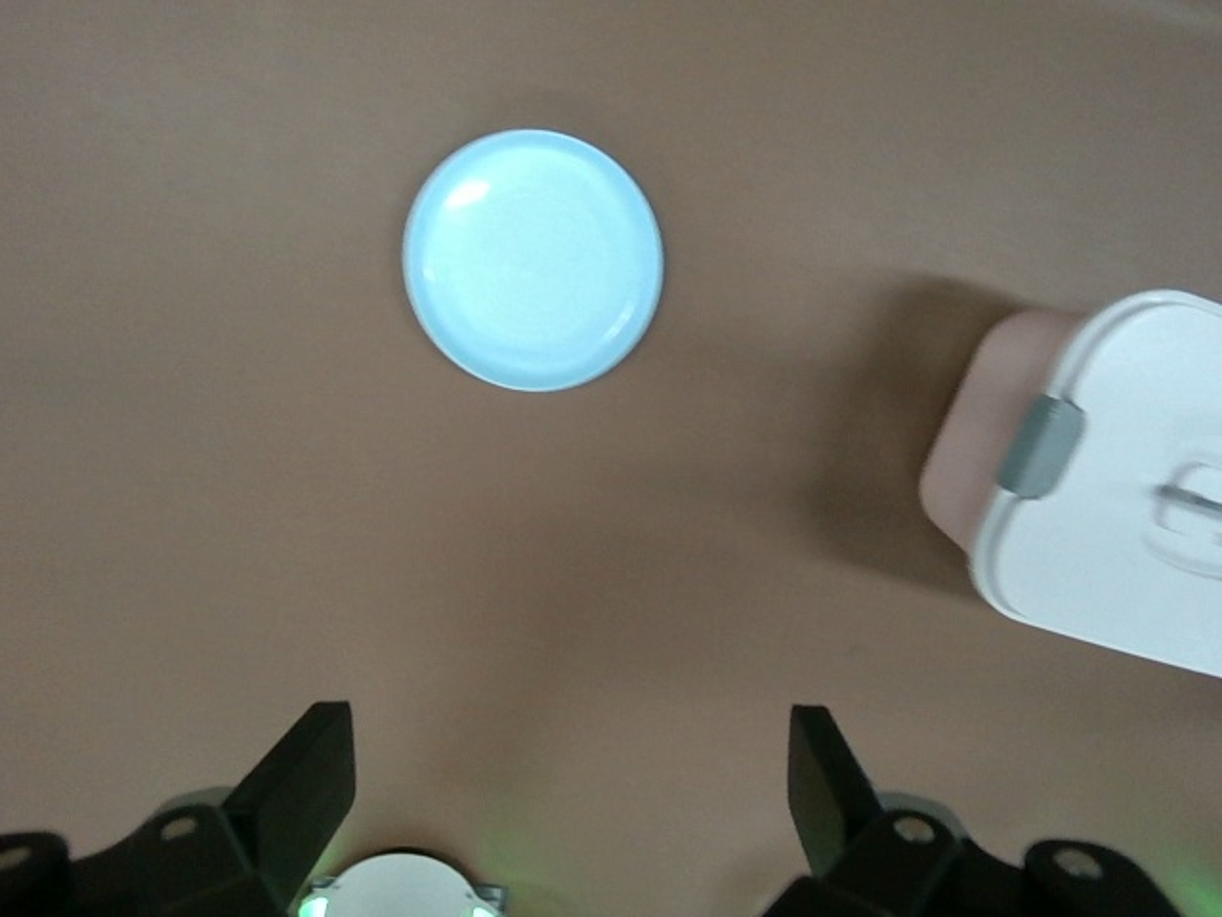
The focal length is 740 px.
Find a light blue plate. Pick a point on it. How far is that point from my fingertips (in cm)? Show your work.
Where the fingertips would meet: pixel (570, 746), depth ≈ 16.4 cm
Light blue plate: pixel (531, 239), depth ≈ 54.8 cm
Ahead = object depth − fingertip depth = 54.8 − 16.4 = 38.4 cm
Right of the fingertips ≈ -5.3 cm
Down from the fingertips ≈ -23.0 cm
Total distance = √(ahead² + right² + down²) = √(38.4² + (-5.3)² + (-23.0)²) = 45.1 cm
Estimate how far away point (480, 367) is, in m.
0.567
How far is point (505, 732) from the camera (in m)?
0.682
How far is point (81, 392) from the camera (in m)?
0.557
